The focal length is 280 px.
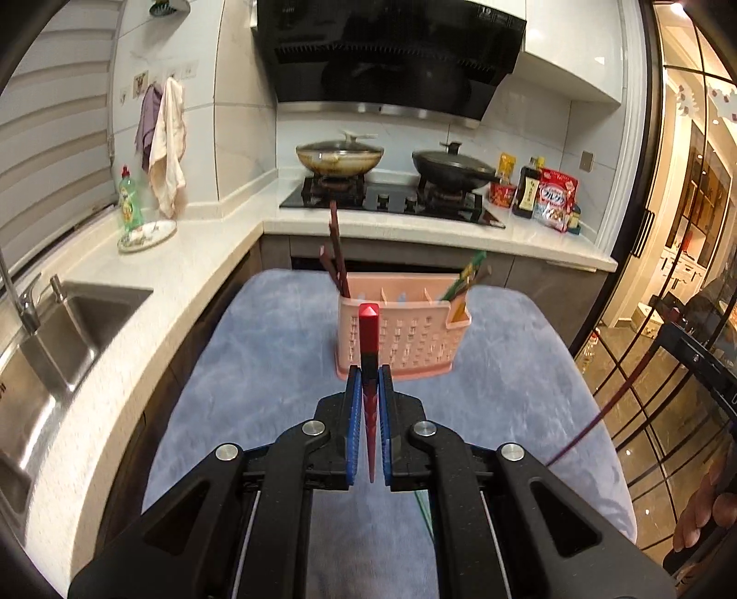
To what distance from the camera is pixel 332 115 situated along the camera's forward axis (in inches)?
42.00

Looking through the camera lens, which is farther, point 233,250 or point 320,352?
point 233,250

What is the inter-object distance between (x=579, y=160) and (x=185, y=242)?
1637mm

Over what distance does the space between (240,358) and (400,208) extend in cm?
69.0

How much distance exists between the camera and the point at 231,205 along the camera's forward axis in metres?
0.791

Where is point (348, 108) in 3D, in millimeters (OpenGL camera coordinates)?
(-91, 809, -1008)

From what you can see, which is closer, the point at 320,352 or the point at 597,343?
the point at 320,352

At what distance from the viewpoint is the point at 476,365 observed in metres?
0.451

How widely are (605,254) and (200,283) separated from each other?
1.370m

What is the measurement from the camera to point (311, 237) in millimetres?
798

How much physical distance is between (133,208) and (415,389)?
3.253 ft

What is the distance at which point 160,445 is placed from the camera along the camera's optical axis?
265 millimetres

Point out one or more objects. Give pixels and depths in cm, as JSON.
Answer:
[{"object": "stove", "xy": [392, 201], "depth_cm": 95.6}, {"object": "pink basket", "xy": [396, 341], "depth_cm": 36.8}, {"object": "table", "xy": [258, 350], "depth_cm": 43.3}]

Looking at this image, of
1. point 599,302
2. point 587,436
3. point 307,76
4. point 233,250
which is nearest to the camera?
point 587,436

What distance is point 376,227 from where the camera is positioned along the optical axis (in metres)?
0.773

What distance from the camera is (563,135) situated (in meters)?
1.038

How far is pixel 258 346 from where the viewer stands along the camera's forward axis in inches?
17.37

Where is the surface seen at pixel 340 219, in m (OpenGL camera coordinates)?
(-0.084, 0.230, -0.790)
